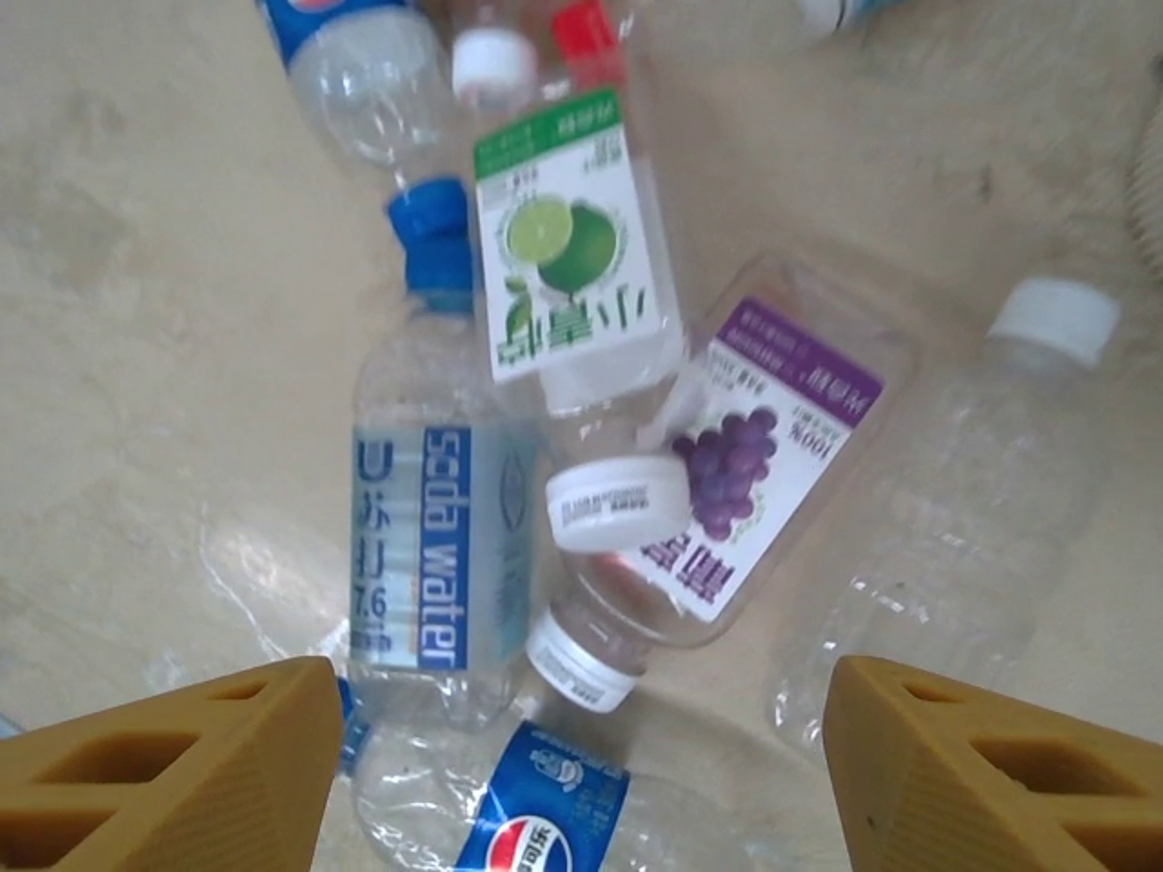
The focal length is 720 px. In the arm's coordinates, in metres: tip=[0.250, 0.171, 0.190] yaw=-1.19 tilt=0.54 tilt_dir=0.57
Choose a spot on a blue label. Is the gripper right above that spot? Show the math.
Blue label: pixel (551, 807)
Going straight down, the gripper lands at: (634, 565)
Error right in the picture ≈ -0.025 m
Error up in the picture ≈ -0.074 m
Picture right, in the arm's axes = (cos(yaw), sin(yaw)) = (cos(-1.19), sin(-1.19)) = (0.372, -0.928)
Picture up, in the arm's axes = (-sin(yaw), cos(yaw)) = (0.928, 0.372)
Move = error right · picture right + error up · picture up = -0.025 · (0.372, -0.928) + (-0.074) · (0.928, 0.372) = (-0.078, -0.004) m
Target = tip + move = (0.250, 0.171) + (-0.078, -0.004) = (0.172, 0.167) m
Distance to move = √((-0.078)² + (-0.004)²) = 0.078 m
Lined up (within 0.02 m)? 0.078 ≥ 0.02, so no
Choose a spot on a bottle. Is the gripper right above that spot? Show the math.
Bottle: pixel (958, 525)
Going straight down, the gripper lands at: (634, 565)
Error right in the picture ≈ 0.095 m
Error up in the picture ≈ 0.014 m
Picture right, in the arm's axes = (cos(yaw), sin(yaw)) = (cos(-1.19), sin(-1.19)) = (0.372, -0.928)
Picture up, in the arm's axes = (-sin(yaw), cos(yaw)) = (0.928, 0.372)
Move = error right · picture right + error up · picture up = 0.095 · (0.372, -0.928) + 0.014 · (0.928, 0.372) = (0.048, -0.083) m
Target = tip + move = (0.250, 0.171) + (0.048, -0.083) = (0.298, 0.088) m
Distance to move = √(0.048² + (-0.083)²) = 0.096 m
Lined up (within 0.02 m)? 0.096 ≥ 0.02, so no
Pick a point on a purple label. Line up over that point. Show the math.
Purple label: pixel (769, 340)
Going straight down, the gripper lands at: (634, 565)
Error right in the picture ≈ 0.043 m
Error up in the picture ≈ 0.071 m
Picture right, in the arm's axes = (cos(yaw), sin(yaw)) = (cos(-1.19), sin(-1.19)) = (0.372, -0.928)
Picture up, in the arm's axes = (-sin(yaw), cos(yaw)) = (0.928, 0.372)
Move = error right · picture right + error up · picture up = 0.043 · (0.372, -0.928) + 0.071 · (0.928, 0.372) = (0.082, -0.013) m
Target = tip + move = (0.250, 0.171) + (0.082, -0.013) = (0.332, 0.158) m
Distance to move = √(0.082² + (-0.013)²) = 0.083 m
Lined up before the move (within 0.02 m)? 0.083 ≥ 0.02, so no
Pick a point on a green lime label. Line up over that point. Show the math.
Green lime label: pixel (571, 246)
Going straight down, the gripper lands at: (634, 565)
Error right in the picture ≈ -0.017 m
Error up in the picture ≈ 0.097 m
Picture right, in the arm's axes = (cos(yaw), sin(yaw)) = (cos(-1.19), sin(-1.19)) = (0.372, -0.928)
Picture up, in the arm's axes = (-sin(yaw), cos(yaw)) = (0.928, 0.372)
Move = error right · picture right + error up · picture up = -0.017 · (0.372, -0.928) + 0.097 · (0.928, 0.372) = (0.084, 0.052) m
Target = tip + move = (0.250, 0.171) + (0.084, 0.052) = (0.334, 0.223) m
Distance to move = √(0.084² + 0.052²) = 0.099 m
Lined up before the move (within 0.02 m)? 0.099 ≥ 0.02, so no
